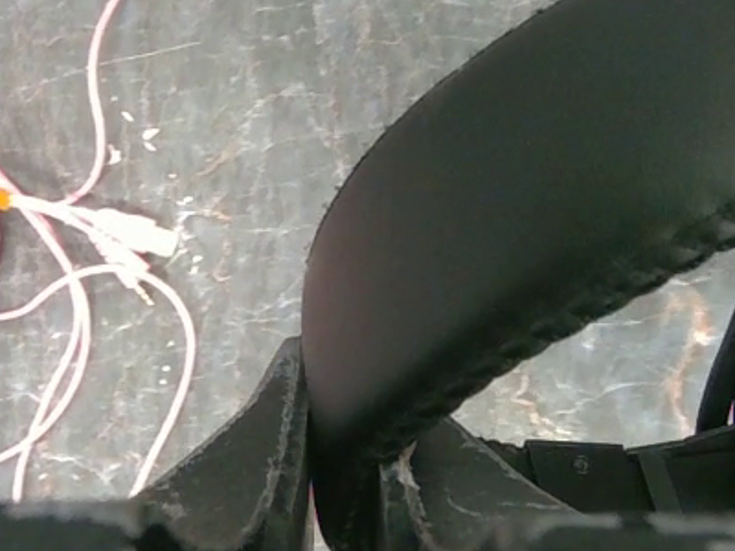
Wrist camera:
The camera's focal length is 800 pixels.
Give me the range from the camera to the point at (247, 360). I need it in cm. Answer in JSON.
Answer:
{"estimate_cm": 40.5}
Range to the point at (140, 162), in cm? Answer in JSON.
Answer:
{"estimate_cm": 42.1}
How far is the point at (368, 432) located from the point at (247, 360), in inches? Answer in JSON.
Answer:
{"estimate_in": 12.7}
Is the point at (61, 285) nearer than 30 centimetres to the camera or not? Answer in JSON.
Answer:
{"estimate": false}
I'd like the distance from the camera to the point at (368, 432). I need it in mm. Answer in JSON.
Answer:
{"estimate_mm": 89}
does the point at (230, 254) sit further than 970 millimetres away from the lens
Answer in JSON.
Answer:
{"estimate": false}
